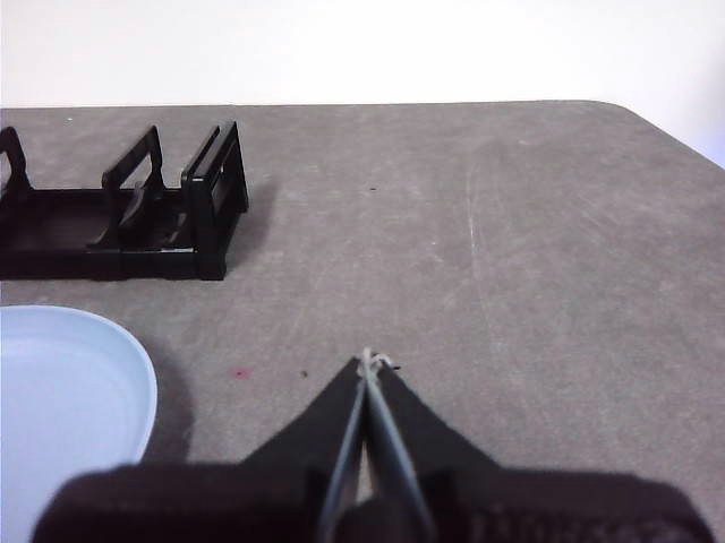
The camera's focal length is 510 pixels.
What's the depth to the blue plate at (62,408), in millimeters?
267 mm
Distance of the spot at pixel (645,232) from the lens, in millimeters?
424 mm
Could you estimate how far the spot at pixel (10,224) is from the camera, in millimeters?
414 mm
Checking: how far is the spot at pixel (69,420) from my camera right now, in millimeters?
261 mm
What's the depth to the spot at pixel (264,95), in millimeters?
711 mm
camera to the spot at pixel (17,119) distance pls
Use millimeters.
658 mm
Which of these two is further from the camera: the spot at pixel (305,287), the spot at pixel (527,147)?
The spot at pixel (527,147)
